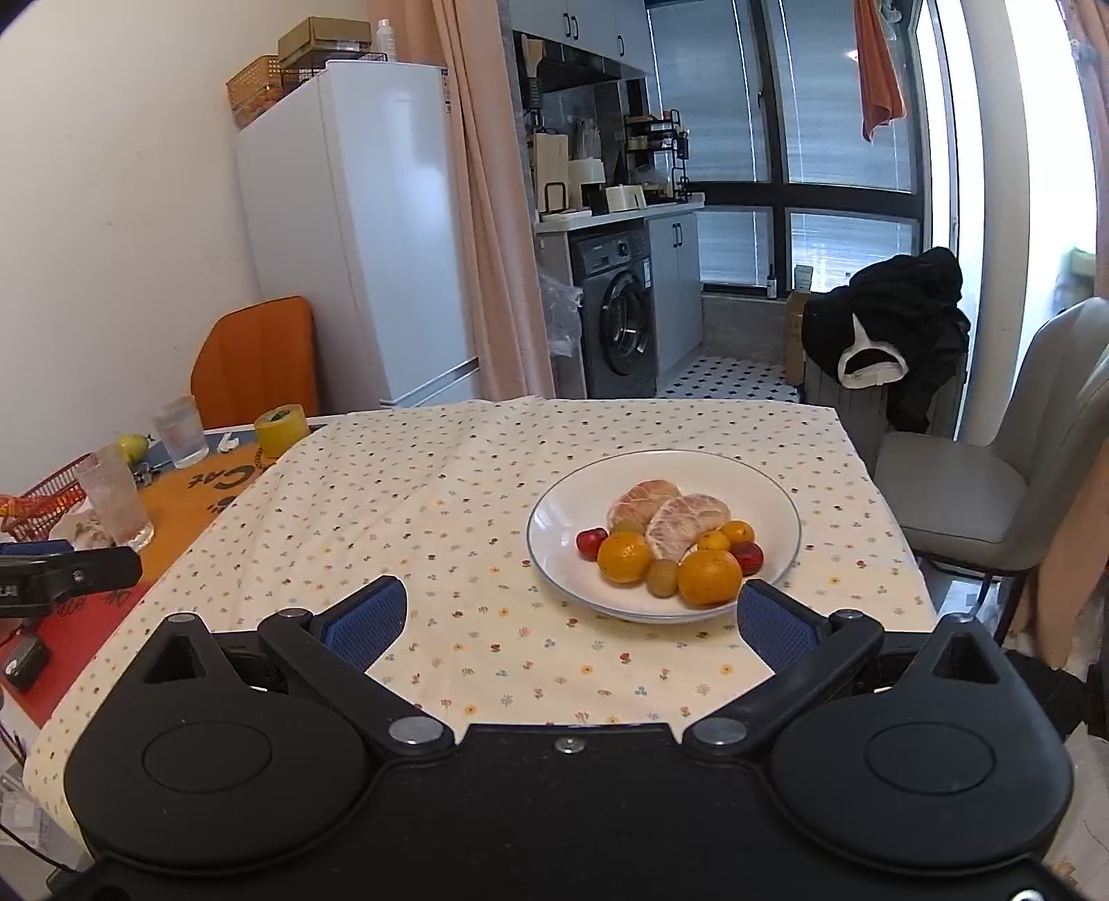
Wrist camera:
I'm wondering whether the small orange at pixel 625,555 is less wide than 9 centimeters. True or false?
true
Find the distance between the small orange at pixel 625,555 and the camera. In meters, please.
0.356 meters
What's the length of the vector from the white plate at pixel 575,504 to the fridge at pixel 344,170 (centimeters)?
96.2 centimeters
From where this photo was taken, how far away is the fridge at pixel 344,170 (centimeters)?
92.1 centimeters
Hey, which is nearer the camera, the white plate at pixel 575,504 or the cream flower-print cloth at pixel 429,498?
the white plate
